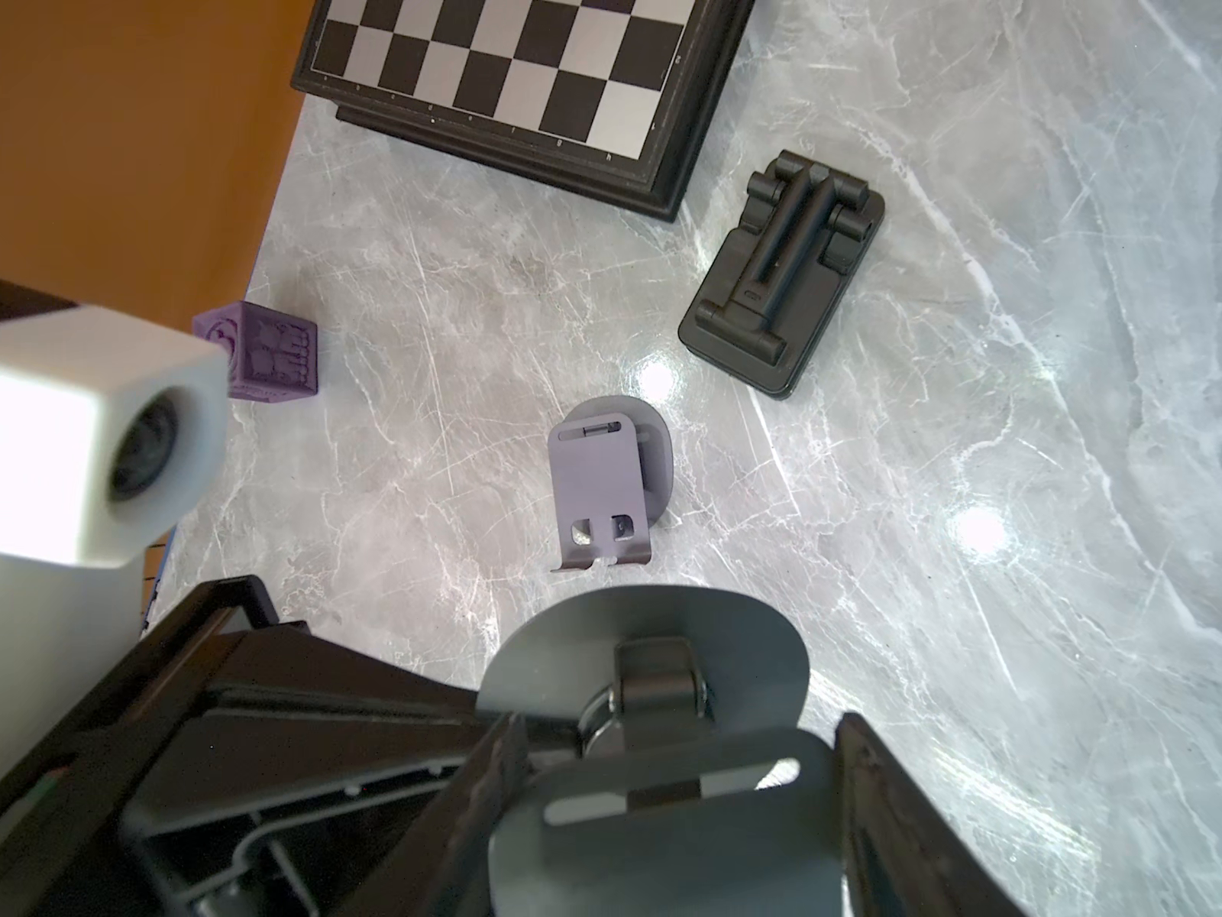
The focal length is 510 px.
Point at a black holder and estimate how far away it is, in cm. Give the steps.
Location: (787, 262)
Edges: (723, 243), (839, 299)
Span in the image = √((839 - 723)² + (299 - 243)²) = 129 px
Actual span ≈ 7.0 cm
Depth = focal length × actual span / span in the image = 510 × 7.0 / 129 = 27.7 cm
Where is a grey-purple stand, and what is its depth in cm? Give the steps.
Location: (609, 444)
Edges: (605, 397), (620, 563)
Span in the image = √((620 - 605)² + (563 - 397)²) = 167 px
Actual span ≈ 9.7 cm
Depth = focal length × actual span / span in the image = 510 × 9.7 / 167 = 29.6 cm
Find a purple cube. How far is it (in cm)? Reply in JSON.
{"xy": [267, 341], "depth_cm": 37.7}
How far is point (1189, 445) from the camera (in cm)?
23.1
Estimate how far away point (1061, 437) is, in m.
0.247
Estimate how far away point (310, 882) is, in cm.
11.0
